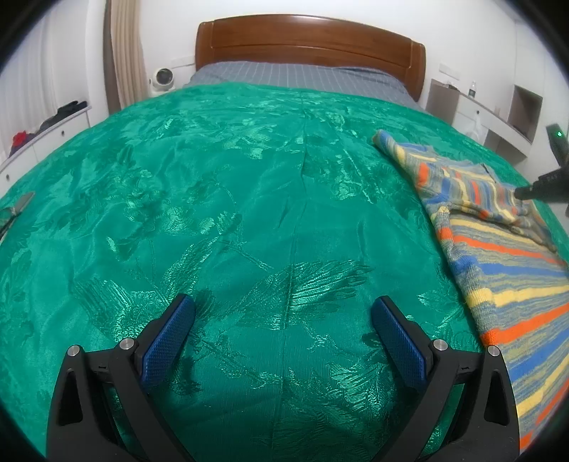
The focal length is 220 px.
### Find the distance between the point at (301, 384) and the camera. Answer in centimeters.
6.5 cm

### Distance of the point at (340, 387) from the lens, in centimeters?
6.4 cm

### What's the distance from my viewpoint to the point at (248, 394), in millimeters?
61 mm

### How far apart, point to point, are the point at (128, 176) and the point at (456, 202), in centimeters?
29.5 cm

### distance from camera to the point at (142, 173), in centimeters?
16.6 cm

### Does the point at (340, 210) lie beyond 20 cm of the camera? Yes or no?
No

